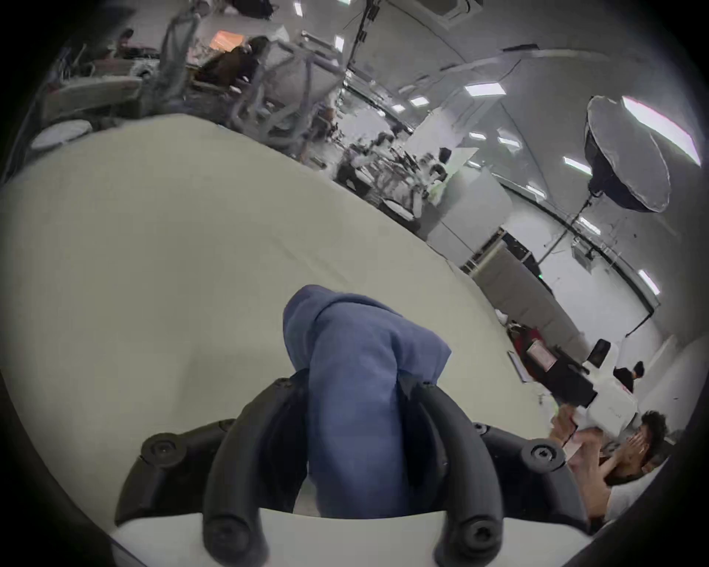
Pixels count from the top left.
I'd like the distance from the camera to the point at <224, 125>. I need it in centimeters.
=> Its depth is about 85.2cm.
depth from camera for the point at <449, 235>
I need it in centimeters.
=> Depth: 327.9cm.
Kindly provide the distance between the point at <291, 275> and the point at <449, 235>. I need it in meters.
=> Somewhere around 3.532m.
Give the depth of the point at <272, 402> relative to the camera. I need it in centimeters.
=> 7.3cm from the camera.
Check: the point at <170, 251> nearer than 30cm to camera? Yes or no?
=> Yes
